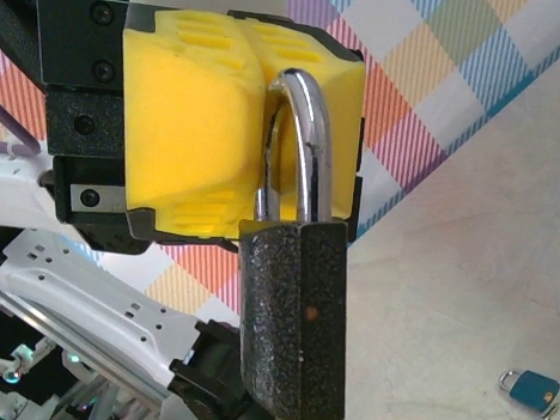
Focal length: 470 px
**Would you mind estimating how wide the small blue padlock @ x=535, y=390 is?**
2.5 centimeters.

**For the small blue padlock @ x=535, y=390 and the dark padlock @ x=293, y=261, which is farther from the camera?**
The small blue padlock.

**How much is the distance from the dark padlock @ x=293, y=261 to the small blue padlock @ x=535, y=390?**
32.6 centimeters.

